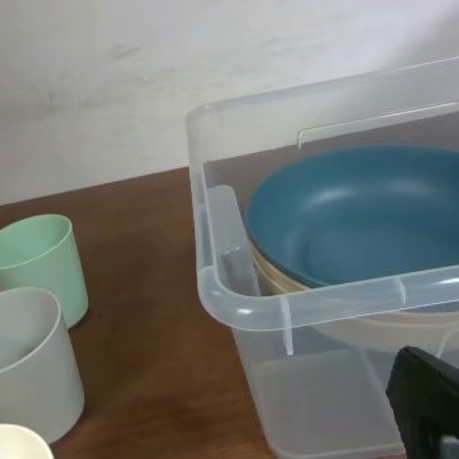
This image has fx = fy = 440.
1. In the photo, do the fingertips sit to the right or to the left of the green cup @ (10, 252)?
Right.
2. Moving forward 100 millimetres, would the gripper's fingertips go farther than the green cup @ (10, 252)? (Y/N)
N.
